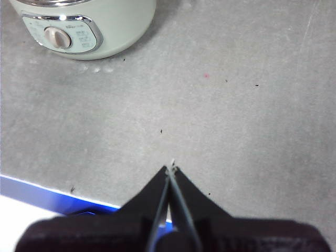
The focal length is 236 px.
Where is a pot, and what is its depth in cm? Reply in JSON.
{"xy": [95, 25], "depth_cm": 35.6}
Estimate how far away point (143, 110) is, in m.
0.406
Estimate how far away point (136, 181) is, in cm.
36.0
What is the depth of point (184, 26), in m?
0.472
